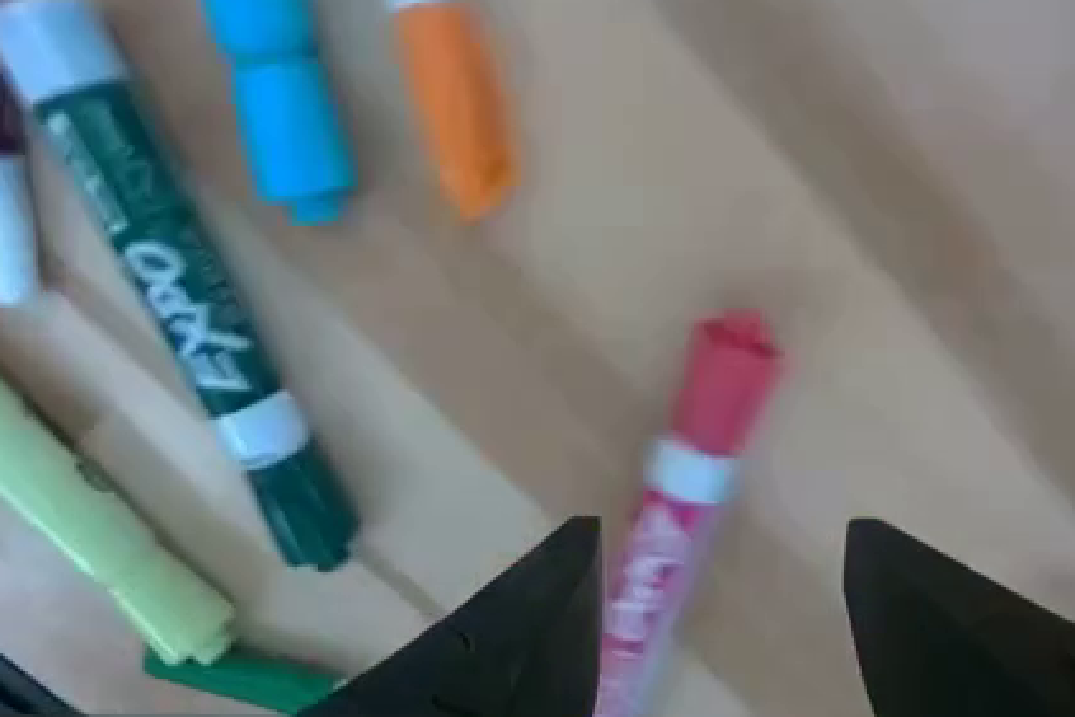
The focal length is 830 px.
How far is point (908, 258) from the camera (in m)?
0.160
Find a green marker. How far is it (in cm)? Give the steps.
Pixel: (47, 34)
Endpoints: (143, 297), (218, 254)
Span in the image = √((218 − 143)² + (297 − 254)²) = 86 px
Physical span ≈ 1.5 cm
Distance from the camera = focal length × physical span ÷ span in the image = 830 × 1.5 ÷ 86 = 14.5 cm
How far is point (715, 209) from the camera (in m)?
0.160
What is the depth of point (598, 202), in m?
0.161
